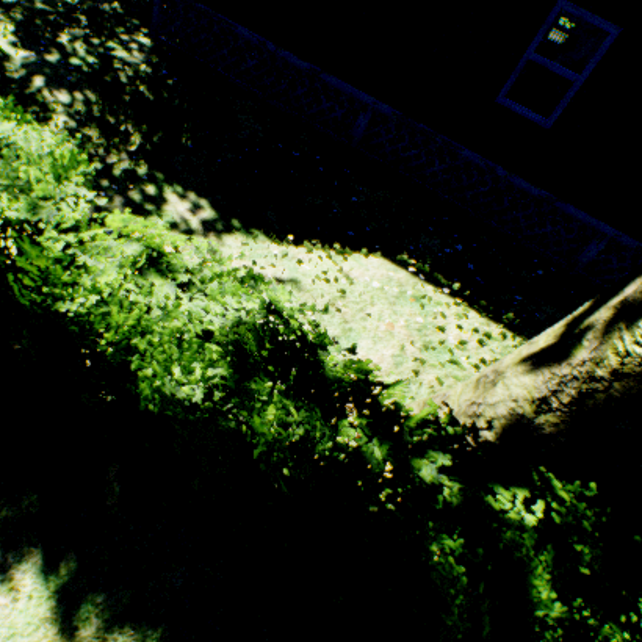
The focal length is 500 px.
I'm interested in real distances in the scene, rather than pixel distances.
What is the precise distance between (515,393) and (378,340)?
1.94 m

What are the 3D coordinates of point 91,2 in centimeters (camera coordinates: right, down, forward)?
(-510, -705, 1102)

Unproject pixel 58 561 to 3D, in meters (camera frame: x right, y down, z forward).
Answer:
(-1.90, 1.75, 3.40)

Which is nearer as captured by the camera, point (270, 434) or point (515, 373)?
point (270, 434)

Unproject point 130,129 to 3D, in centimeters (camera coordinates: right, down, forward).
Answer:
(-306, -306, 793)

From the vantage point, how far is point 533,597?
2.77m

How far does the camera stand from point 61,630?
308 cm

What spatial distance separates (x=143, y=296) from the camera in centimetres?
317

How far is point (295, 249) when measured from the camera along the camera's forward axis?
6727 millimetres

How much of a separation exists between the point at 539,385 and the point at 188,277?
2.82m

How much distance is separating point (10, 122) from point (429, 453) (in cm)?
405

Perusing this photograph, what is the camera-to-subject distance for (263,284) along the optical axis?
12.0ft

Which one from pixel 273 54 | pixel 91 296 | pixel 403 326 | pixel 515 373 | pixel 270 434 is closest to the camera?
pixel 270 434

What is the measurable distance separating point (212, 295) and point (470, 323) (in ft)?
14.3

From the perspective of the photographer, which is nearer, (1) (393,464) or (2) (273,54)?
(1) (393,464)

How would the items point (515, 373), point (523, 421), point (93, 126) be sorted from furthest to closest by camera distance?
point (93, 126), point (515, 373), point (523, 421)

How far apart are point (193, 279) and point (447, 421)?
6.76ft

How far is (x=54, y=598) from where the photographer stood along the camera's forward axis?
3195mm

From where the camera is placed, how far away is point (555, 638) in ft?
8.76

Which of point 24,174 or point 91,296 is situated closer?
point 91,296

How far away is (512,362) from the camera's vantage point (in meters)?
4.51

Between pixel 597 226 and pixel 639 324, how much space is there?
22.3 feet

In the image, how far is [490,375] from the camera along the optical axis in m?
4.58
